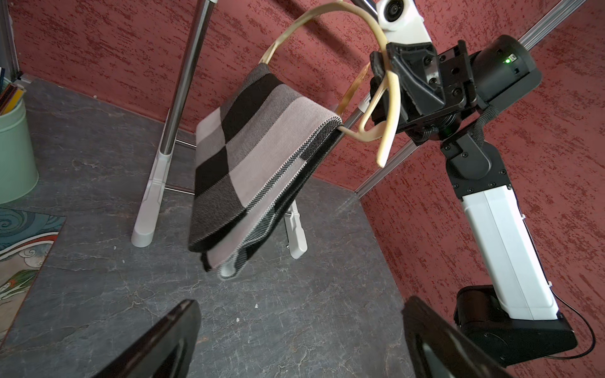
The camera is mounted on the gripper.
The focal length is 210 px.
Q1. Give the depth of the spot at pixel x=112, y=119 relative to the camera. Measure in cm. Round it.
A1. 53 centimeters.

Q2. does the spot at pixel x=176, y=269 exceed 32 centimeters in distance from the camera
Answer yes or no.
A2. Yes.

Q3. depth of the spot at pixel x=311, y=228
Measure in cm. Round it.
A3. 72 centimeters.

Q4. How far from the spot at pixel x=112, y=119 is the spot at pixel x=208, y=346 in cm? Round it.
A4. 54 centimeters.

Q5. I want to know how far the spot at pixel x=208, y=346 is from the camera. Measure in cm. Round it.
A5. 37 centimeters.

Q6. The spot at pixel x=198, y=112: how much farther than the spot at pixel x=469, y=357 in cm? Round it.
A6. 59 centimeters.

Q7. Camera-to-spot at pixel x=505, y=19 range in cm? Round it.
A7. 65 centimeters.

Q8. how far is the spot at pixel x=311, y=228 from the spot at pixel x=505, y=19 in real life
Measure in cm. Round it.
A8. 85 centimeters.

